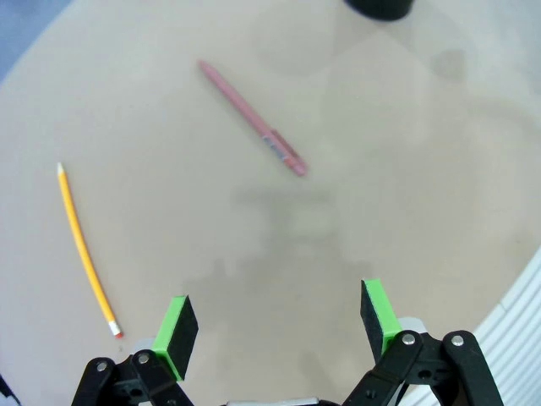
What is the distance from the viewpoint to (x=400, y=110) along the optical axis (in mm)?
257

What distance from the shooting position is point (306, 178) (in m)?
0.26

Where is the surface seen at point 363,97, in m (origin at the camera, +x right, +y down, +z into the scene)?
(0.081, -0.103, 0.259)

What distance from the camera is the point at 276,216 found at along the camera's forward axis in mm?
258

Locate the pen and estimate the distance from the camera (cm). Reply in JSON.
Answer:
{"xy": [254, 117], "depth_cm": 25.8}

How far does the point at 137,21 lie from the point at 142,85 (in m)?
0.09

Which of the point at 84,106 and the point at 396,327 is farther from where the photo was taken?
the point at 84,106

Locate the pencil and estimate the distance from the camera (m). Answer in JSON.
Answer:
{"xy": [85, 251], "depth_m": 0.256}

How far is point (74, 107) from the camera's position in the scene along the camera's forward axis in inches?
10.55

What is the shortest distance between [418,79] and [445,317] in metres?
0.23

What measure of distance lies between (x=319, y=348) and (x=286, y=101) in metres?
0.22

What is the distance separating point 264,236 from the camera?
0.26 m

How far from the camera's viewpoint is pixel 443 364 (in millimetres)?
83

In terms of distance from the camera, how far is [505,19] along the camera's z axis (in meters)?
0.26

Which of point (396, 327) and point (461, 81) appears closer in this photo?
point (396, 327)

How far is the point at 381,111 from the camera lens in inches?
10.15

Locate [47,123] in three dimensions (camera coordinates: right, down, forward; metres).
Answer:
(-0.254, -0.097, 0.269)

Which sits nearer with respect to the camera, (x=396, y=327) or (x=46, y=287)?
(x=396, y=327)

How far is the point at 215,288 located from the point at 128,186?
4.84 inches
